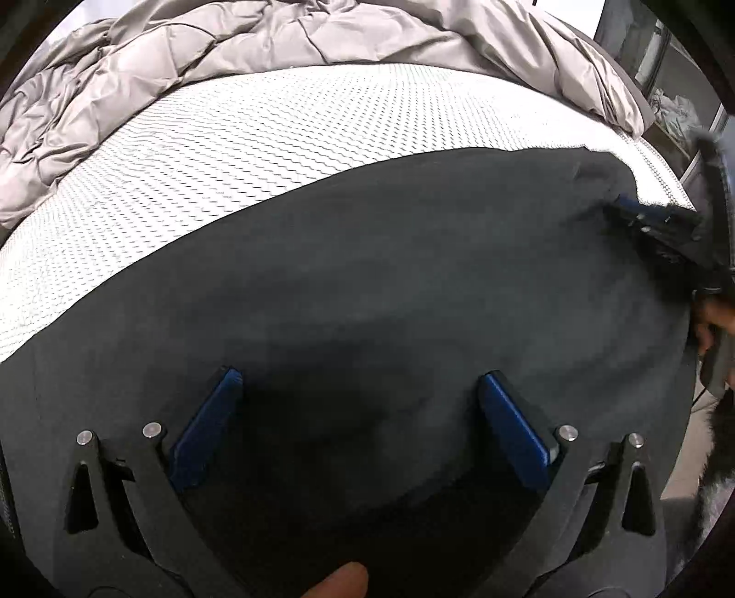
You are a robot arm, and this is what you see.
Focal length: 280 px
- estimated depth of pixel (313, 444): 96mm
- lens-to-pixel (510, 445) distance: 77mm
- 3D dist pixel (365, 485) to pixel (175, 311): 113mm
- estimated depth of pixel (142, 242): 135mm
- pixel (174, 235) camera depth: 138mm
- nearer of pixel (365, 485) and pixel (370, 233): Pixel (365, 485)
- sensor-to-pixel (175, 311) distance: 116mm
